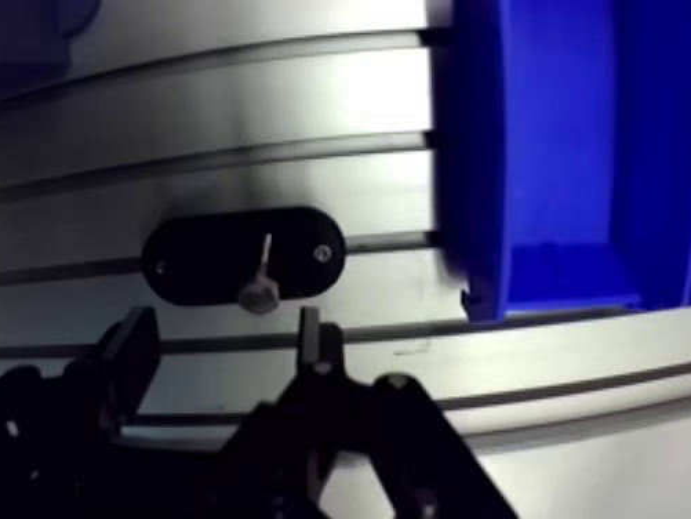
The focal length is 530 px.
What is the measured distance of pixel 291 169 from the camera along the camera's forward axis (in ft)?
0.832

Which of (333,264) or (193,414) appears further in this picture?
(193,414)

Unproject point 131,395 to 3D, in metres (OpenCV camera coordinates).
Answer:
(-0.063, 0.040, 0.143)

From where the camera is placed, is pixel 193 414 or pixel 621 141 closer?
pixel 621 141

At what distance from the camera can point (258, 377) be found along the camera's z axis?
0.288m

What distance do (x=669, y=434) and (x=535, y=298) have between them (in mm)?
172

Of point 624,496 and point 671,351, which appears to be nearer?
point 671,351

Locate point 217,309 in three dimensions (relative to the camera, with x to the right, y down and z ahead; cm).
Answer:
(-6.8, 2.7, 27.6)

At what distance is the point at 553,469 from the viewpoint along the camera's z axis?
299 mm

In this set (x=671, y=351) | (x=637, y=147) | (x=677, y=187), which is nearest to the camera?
(x=677, y=187)

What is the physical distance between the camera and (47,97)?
24.4 centimetres

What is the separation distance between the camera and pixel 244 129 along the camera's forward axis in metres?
0.247

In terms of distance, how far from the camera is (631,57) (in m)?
0.224

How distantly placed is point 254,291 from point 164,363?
0.345 ft

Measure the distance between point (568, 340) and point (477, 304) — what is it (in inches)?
3.72

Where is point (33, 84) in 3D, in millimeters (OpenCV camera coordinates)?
(-164, -94, 234)

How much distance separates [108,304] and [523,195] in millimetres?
231

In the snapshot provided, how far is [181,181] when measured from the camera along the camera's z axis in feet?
0.836

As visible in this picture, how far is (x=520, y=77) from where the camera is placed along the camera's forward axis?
0.781 feet

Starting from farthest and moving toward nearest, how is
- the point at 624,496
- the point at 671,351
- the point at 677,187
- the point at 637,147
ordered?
the point at 624,496 → the point at 671,351 → the point at 637,147 → the point at 677,187

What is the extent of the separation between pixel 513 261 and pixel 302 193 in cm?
11.0

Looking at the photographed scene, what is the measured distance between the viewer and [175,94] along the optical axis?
0.790ft

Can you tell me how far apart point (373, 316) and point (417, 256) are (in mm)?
40
